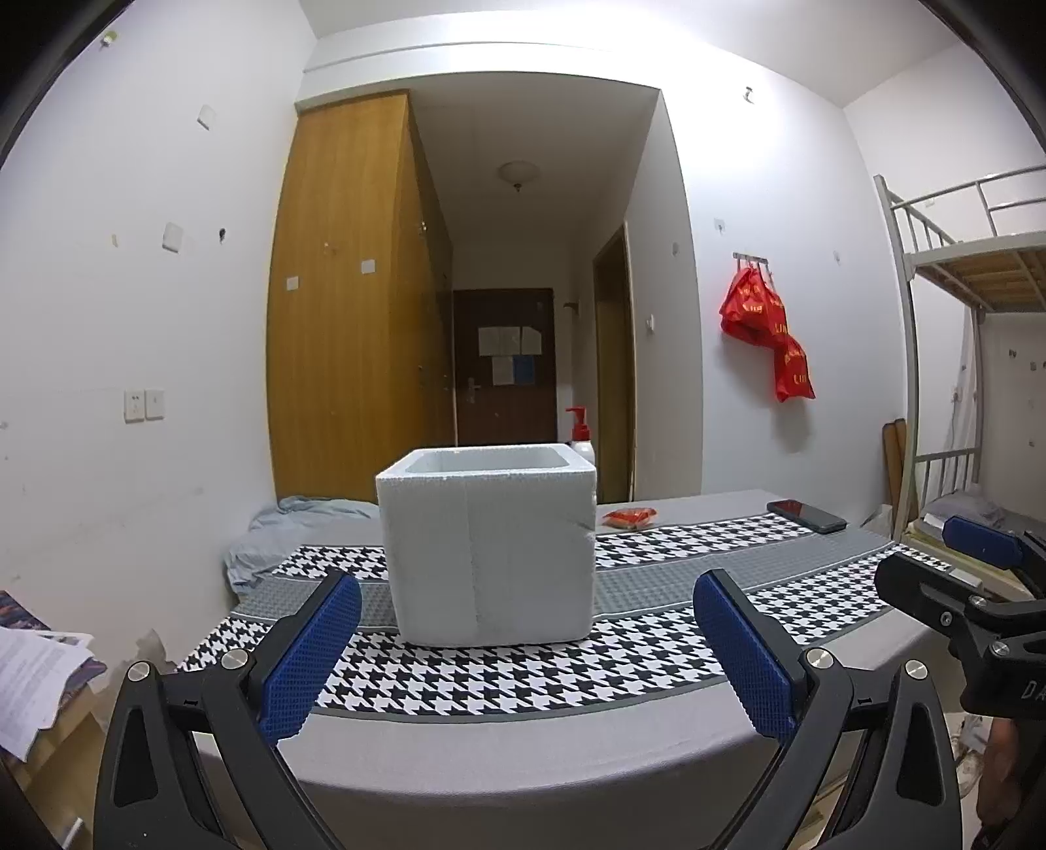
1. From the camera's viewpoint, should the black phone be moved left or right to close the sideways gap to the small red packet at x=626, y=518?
left
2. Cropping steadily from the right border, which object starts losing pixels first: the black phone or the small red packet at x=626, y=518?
the black phone
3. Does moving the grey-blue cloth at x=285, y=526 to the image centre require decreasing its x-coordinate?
no
